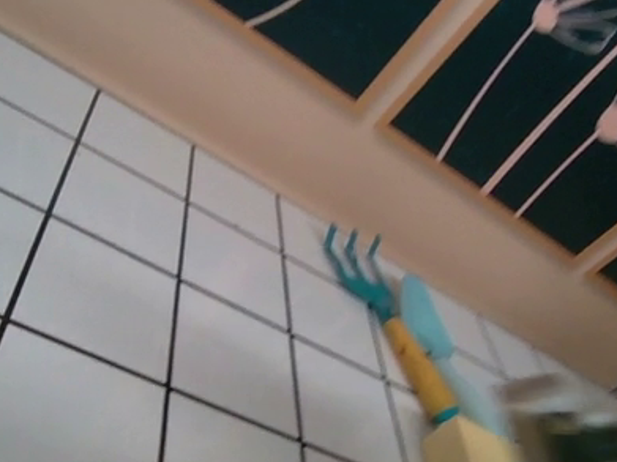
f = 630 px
quick check: pixel (554, 218) or pixel (444, 59) closer to cam? Use a full sentence.
Answer: Looking at pixel (554, 218) and pixel (444, 59), the camera sits closer to pixel (444, 59).
Which would the camera see as farther away: pixel (216, 406) or pixel (101, 420)? Use a full sentence.
Answer: From the camera's viewpoint, the farther of pixel (216, 406) and pixel (101, 420) is pixel (216, 406).
dist pixel (572, 136) to pixel (485, 396)? Use a full sentence.
Answer: Measured in 3D, the distance from pixel (572, 136) to pixel (485, 396) is 28.7 centimeters.
Could you estimate how far pixel (377, 130) is from the camera? Use a full sentence.
Answer: The range from the camera to pixel (377, 130) is 65.4 centimeters.
